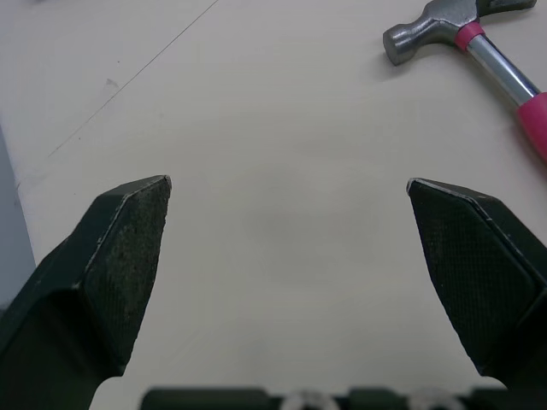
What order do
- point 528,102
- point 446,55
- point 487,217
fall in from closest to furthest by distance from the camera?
point 487,217 → point 528,102 → point 446,55

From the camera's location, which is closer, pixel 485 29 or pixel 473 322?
pixel 473 322

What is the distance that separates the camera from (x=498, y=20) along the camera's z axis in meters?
0.188

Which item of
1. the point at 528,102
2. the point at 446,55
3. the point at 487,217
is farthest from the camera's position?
the point at 446,55

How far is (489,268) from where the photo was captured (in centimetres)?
6.5

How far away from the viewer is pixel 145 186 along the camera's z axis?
81 millimetres

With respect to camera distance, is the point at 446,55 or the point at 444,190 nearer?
the point at 444,190

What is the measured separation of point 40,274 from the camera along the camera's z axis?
56mm

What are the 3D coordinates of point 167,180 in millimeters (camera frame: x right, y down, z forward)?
(-32, -7, 100)

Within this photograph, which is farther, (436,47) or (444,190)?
(436,47)

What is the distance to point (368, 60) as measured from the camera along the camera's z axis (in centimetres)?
20.1

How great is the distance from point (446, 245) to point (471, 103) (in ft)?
0.430

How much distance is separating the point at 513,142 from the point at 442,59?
2.50 inches

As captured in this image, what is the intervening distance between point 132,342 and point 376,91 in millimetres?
180

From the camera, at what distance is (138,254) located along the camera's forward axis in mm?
75

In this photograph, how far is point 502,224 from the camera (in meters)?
0.064

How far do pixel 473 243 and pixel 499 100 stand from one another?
0.458ft

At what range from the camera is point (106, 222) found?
0.209 feet

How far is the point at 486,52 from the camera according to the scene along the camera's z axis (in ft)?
0.544

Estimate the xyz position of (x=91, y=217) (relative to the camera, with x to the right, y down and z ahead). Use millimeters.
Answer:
(-36, 3, 65)

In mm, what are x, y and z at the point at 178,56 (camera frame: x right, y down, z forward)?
(-73, -112, 255)

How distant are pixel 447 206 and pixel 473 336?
0.095 ft

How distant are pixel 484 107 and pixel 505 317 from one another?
0.485 ft
